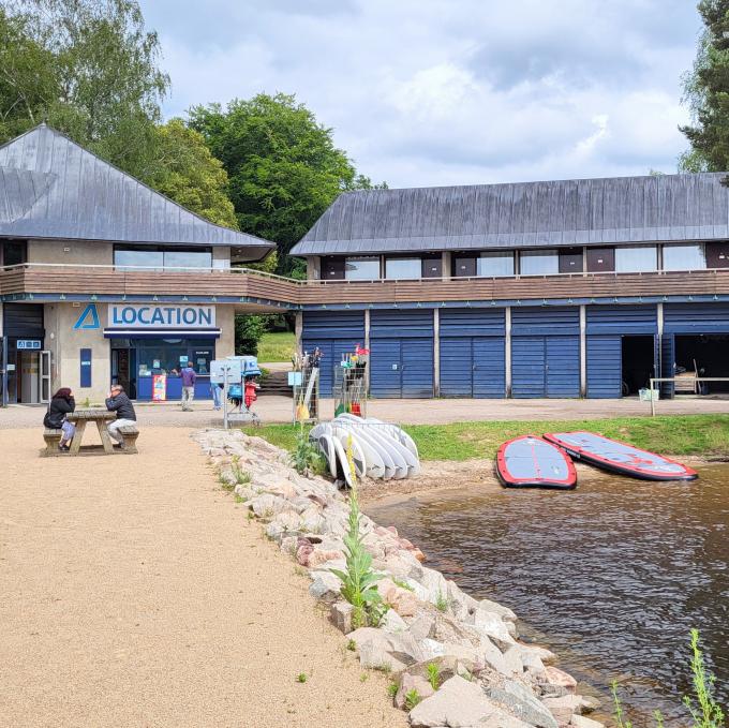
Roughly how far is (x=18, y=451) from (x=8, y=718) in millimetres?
13301

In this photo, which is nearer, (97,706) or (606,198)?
(97,706)

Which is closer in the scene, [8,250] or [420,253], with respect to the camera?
[8,250]

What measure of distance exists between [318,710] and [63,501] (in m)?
7.71

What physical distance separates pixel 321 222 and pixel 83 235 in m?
12.3

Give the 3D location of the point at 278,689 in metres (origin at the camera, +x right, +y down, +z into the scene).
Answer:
(-0.57, 2.14, 5.54)

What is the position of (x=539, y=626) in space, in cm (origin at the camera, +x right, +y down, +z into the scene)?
(195, 293, 941)

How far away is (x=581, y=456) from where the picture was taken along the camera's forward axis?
21.9 meters

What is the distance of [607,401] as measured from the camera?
34625mm

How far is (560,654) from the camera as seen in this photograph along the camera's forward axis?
336 inches

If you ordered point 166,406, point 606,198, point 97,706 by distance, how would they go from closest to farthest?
point 97,706 < point 166,406 < point 606,198

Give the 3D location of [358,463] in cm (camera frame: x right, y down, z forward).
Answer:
(-14, 229, 1936)

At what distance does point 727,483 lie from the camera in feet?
63.5

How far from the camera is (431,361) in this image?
38344 millimetres

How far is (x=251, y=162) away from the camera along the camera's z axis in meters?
59.9

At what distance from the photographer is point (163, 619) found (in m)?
6.89

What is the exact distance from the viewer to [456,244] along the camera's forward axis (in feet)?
130

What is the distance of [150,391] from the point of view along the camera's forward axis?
3462 centimetres

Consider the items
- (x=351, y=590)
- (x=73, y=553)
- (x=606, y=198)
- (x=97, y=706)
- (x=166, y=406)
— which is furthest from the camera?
(x=606, y=198)

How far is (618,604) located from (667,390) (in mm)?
28410

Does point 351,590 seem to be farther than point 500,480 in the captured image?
No

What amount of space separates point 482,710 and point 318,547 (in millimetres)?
4213

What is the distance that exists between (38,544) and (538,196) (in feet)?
116
